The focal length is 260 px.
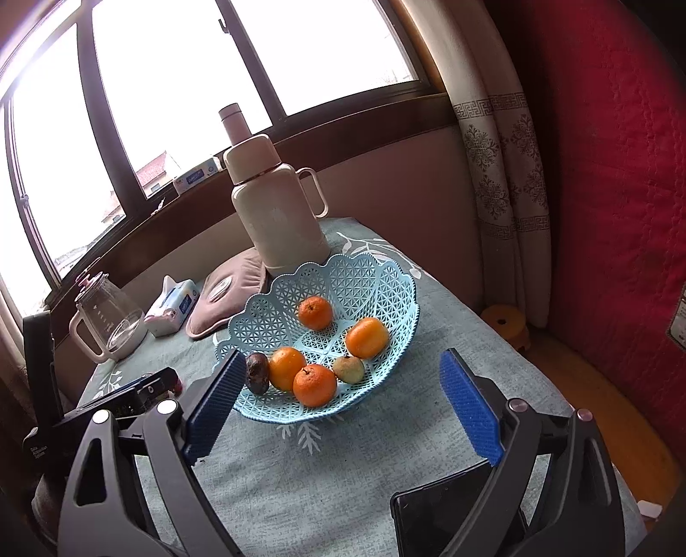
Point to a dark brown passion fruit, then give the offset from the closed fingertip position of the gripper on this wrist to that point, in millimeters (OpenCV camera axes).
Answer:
[256,373], offset (-76, 46, 88)

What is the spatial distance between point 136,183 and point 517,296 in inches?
54.51

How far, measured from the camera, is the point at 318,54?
1.962 feet

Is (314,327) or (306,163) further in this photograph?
(306,163)

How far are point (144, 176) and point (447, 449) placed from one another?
95.5cm

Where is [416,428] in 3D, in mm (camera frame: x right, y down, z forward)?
(57, 112, 172)

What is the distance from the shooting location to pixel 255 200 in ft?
1.269

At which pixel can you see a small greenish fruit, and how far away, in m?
[347, 369], 0.220 m

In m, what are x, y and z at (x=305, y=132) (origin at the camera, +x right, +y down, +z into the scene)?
(-0.090, -0.381, 0.593)

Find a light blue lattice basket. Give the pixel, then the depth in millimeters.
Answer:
(369, 274), 301 millimeters

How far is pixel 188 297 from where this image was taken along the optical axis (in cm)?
50.4

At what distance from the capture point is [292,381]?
233 mm

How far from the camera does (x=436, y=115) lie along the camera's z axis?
2.151ft

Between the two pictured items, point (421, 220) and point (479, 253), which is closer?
point (421, 220)

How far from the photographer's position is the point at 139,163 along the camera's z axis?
0.595m

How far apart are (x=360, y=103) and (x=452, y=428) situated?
2.775 ft

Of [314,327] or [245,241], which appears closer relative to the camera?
[314,327]

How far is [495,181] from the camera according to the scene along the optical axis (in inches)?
25.77

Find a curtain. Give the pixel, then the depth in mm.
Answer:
(502, 172), 627 mm

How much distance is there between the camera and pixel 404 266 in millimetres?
363

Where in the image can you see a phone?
(455, 514)

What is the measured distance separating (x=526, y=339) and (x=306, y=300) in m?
0.926
